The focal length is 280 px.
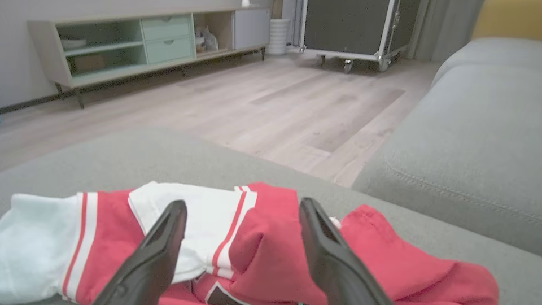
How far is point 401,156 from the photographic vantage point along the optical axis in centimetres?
51.4

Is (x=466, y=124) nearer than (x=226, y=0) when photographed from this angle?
Yes

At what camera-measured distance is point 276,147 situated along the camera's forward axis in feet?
4.193

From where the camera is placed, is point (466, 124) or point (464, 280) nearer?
point (464, 280)

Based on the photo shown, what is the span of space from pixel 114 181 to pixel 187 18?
2.068 metres

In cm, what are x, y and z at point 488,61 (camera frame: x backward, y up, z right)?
(-133.8, 38.7, 93.6)

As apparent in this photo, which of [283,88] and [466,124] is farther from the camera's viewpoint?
[283,88]

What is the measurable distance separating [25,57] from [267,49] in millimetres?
2244

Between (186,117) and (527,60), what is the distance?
163.2cm

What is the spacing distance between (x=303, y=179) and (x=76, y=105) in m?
1.905

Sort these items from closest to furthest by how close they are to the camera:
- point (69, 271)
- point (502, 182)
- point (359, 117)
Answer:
point (69, 271) → point (502, 182) → point (359, 117)

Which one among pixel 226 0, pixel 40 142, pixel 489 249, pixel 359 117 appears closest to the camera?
pixel 489 249

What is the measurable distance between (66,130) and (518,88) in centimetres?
183.0

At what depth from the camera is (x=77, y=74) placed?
1.713 meters

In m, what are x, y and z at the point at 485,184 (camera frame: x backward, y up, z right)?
(-0.435, -0.049, 0.313)

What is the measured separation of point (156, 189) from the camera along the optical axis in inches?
9.78

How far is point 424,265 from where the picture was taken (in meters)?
0.237

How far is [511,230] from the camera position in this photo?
1.311ft

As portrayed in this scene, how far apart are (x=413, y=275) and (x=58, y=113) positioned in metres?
1.980

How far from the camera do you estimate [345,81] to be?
2.277m

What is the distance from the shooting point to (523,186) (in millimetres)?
423

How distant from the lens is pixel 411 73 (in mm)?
2553

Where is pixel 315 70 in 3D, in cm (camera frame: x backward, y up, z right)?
(-258.5, 70.1, 37.9)
